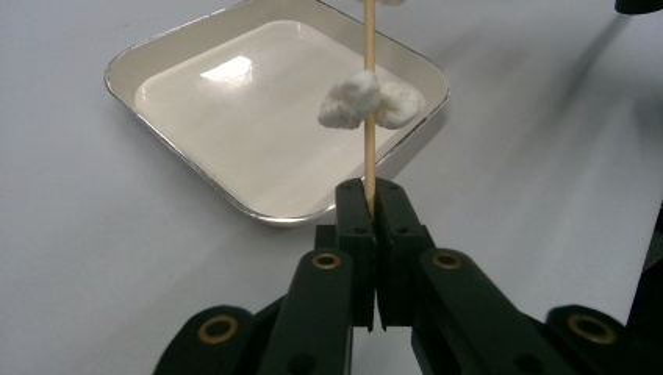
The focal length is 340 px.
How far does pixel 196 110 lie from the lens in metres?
0.189

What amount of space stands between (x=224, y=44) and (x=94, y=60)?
79mm

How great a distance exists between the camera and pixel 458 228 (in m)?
0.164

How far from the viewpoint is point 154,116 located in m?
0.183

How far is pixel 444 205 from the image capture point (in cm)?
17.1

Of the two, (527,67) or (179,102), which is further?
(527,67)

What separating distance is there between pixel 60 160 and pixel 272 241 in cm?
11.3

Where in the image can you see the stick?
(369, 117)

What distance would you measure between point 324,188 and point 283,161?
26 mm

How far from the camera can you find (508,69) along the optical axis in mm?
248

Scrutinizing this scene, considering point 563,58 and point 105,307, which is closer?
point 105,307

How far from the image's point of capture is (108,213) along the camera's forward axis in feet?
0.491

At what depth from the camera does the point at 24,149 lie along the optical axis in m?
0.164

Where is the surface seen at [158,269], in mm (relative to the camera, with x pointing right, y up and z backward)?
(-70, -33, -137)

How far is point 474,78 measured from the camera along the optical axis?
23.7cm

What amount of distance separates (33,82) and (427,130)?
0.748ft

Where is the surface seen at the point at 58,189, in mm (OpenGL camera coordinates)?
(-125, -1, -154)

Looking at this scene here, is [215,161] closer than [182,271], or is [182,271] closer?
[182,271]
